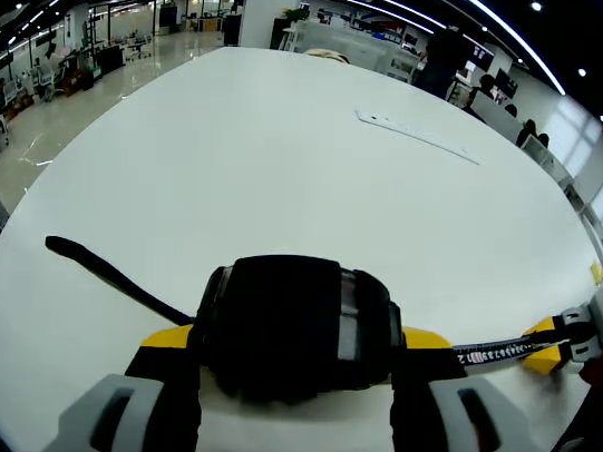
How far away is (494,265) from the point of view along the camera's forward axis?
0.21m

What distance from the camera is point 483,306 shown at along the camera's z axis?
169 millimetres

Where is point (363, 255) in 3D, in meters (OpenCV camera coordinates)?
(0.050, 0.024, 0.184)

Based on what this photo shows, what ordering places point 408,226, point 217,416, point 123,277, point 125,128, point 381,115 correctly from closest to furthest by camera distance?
1. point 217,416
2. point 123,277
3. point 408,226
4. point 125,128
5. point 381,115

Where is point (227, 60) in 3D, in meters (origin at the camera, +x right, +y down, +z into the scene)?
(-0.211, -0.466, 0.519)

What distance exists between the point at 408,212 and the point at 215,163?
0.21 metres

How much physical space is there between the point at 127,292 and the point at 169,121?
0.790 feet

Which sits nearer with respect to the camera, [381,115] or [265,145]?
[265,145]

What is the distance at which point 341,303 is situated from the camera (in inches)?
2.72

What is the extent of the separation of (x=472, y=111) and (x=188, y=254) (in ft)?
6.03

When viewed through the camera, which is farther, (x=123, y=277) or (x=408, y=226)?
(x=408, y=226)

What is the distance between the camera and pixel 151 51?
264.3 centimetres

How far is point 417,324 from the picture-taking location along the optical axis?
151 millimetres

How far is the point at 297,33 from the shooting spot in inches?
86.52

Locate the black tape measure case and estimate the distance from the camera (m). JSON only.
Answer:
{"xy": [293, 326], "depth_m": 0.061}

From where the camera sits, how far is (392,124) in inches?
15.20

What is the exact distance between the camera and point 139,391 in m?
0.05

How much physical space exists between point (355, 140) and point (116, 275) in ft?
1.03
